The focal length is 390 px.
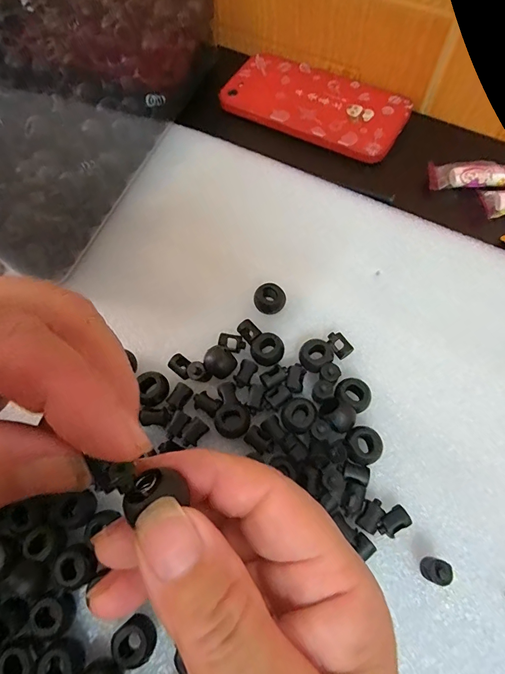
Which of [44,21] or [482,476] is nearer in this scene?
[482,476]

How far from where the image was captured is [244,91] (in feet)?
1.016

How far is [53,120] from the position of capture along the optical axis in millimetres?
251

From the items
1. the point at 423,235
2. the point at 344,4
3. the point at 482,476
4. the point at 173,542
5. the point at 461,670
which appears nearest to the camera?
the point at 173,542

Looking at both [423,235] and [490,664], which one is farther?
[423,235]

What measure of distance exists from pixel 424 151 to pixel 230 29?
199mm

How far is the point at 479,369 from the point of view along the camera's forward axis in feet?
0.685

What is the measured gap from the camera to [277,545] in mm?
112

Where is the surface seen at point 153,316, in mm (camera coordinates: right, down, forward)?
(-60, -12, 233)

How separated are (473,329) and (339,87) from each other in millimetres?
219

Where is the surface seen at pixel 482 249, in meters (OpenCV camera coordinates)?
(0.141, -0.054, 0.237)

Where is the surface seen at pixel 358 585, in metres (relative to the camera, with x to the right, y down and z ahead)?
(0.029, 0.069, 0.108)

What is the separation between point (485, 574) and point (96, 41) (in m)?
0.407

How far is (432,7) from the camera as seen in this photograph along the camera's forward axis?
0.819ft

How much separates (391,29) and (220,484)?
319 millimetres

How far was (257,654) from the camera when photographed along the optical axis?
0.090 meters

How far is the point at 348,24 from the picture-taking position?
0.282 meters

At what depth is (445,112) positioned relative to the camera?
291mm

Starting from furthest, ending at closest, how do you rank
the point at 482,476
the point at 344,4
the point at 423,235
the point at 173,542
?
the point at 344,4, the point at 423,235, the point at 482,476, the point at 173,542

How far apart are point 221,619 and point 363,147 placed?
289 mm

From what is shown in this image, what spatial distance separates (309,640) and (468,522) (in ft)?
0.383

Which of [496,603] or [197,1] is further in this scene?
[197,1]

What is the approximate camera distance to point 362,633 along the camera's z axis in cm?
10.2
